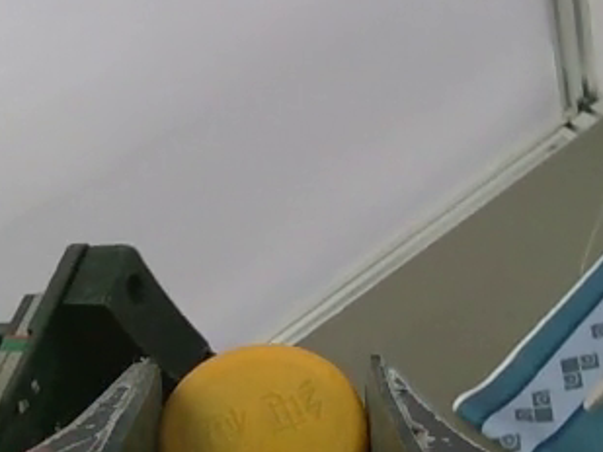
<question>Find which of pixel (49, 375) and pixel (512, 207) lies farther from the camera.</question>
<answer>pixel (512, 207)</answer>
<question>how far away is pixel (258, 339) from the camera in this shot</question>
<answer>roughly 852 mm</answer>
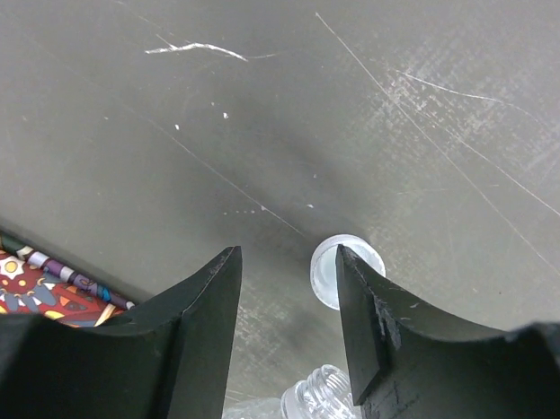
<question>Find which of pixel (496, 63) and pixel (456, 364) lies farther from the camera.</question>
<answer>pixel (496, 63)</answer>
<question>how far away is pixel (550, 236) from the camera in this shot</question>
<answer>roughly 152 mm</answer>
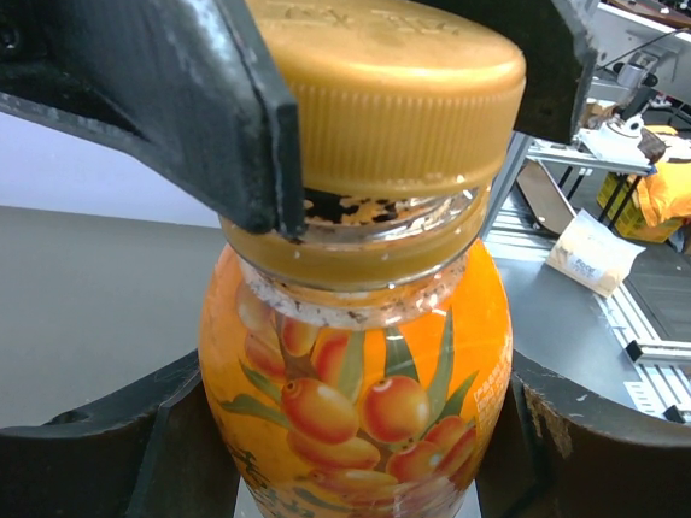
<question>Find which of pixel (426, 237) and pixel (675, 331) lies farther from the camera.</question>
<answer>pixel (675, 331)</answer>
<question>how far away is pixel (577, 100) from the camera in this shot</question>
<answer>roughly 63 mm</answer>
